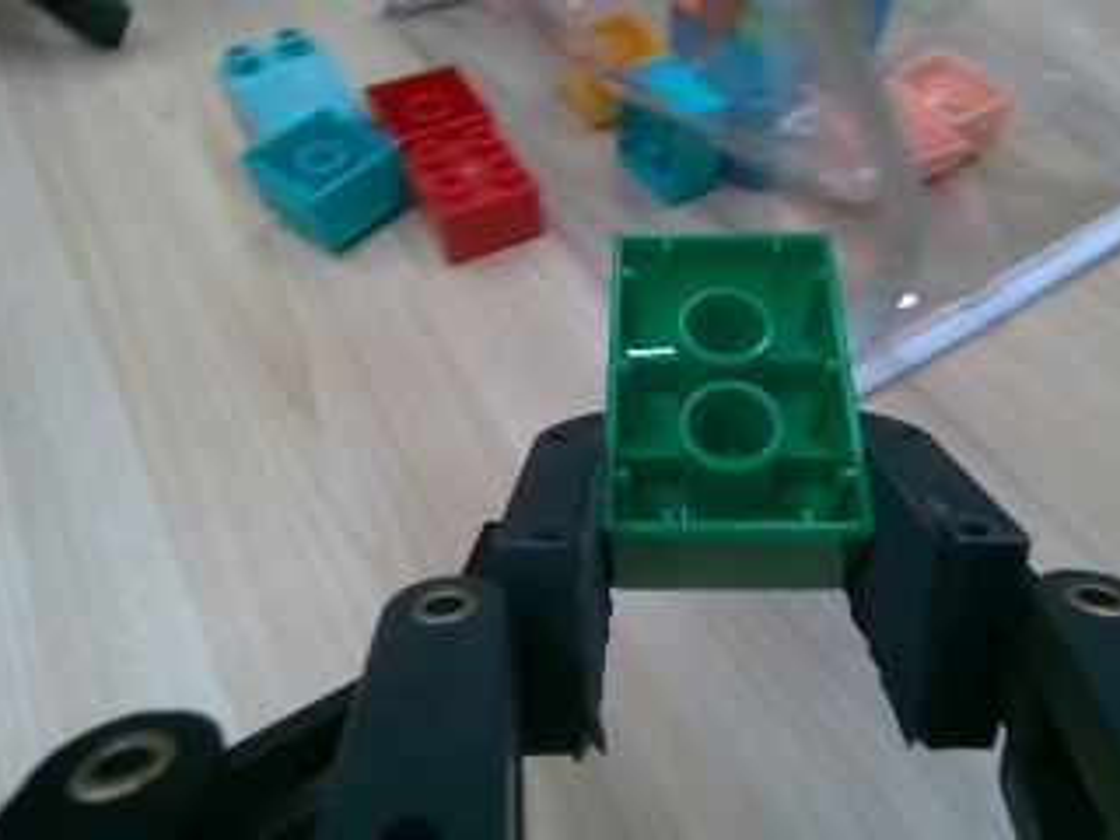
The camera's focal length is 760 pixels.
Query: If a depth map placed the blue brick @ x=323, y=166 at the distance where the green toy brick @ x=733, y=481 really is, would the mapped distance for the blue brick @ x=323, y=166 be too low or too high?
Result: Too low.
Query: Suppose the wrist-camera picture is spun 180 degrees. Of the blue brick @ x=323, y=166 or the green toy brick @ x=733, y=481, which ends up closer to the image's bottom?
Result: The blue brick.
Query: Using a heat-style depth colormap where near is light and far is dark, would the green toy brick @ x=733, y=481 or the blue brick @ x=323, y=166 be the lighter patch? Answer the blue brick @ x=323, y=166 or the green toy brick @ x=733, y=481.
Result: The green toy brick.
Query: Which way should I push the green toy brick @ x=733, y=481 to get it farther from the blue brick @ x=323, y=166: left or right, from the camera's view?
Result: Right.
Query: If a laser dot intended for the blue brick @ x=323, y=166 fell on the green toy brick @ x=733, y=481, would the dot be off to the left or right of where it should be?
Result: Right.
